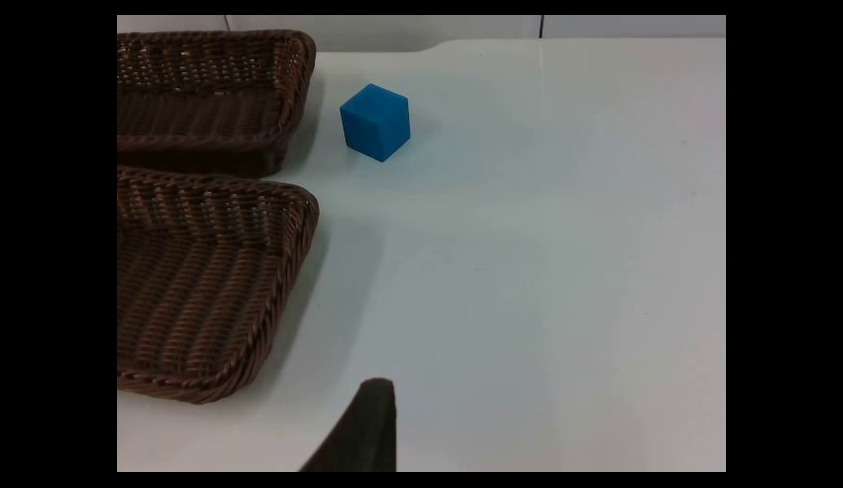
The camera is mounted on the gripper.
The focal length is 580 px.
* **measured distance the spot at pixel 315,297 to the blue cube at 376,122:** 18.2cm
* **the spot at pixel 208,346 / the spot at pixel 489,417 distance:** 21.5cm
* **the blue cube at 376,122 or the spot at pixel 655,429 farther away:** The blue cube at 376,122
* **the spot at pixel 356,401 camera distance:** 10.3cm
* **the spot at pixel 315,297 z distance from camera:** 48.1cm
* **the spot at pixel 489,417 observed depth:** 40.4cm
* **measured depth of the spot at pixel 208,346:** 44.0cm
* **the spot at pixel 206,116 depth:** 62.5cm
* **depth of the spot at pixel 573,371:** 42.4cm
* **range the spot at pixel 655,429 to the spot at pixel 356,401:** 34.7cm
